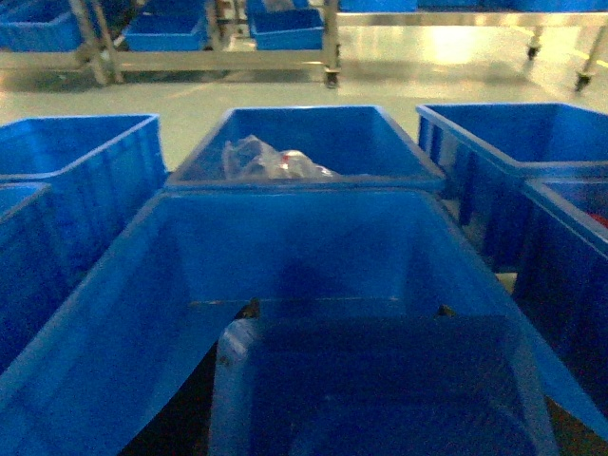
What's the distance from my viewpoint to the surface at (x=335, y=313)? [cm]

The surface at (x=335, y=313) sits about 49.4 cm away.

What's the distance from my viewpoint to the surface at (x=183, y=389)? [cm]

The surface at (x=183, y=389) sits about 7.9 cm away.

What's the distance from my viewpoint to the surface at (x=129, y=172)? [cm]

The surface at (x=129, y=172) sits about 73.7 cm away.

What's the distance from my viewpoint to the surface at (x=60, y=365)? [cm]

The surface at (x=60, y=365) sits about 24.5 cm away.

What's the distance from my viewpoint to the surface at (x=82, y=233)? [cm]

The surface at (x=82, y=233) sits about 57.2 cm away.

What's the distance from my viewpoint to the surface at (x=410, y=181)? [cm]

The surface at (x=410, y=181) sits about 46.2 cm away.

